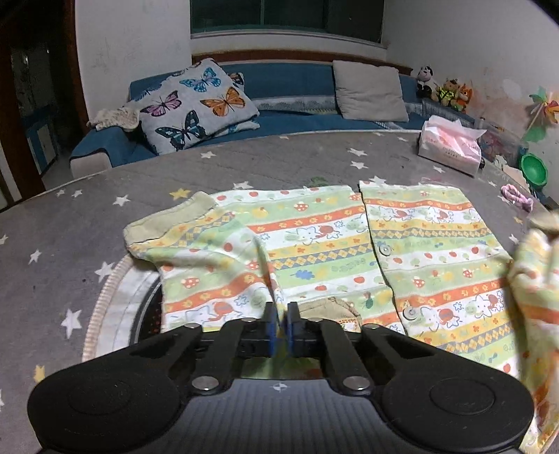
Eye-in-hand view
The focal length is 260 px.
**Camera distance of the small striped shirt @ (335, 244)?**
The small striped shirt @ (335, 244) lies at roughly 9.6 in from the camera.

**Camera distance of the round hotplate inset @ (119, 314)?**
The round hotplate inset @ (119, 314) lies at roughly 7.0 in from the camera.

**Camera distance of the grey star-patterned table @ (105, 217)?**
The grey star-patterned table @ (105, 217) lies at roughly 10.5 in from the camera.

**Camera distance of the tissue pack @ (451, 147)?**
The tissue pack @ (451, 147) lies at roughly 14.7 in from the camera.

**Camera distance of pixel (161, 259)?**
Pixel (161, 259) lies at roughly 8.2 in from the camera.

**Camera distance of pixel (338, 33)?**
Pixel (338, 33) lies at roughly 79.4 in from the camera.

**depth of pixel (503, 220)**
The estimated depth of pixel (503, 220) from the camera is 11.4 in.

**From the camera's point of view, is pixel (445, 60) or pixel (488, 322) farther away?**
Of pixel (488, 322) and pixel (445, 60), the camera is farther from pixel (445, 60).

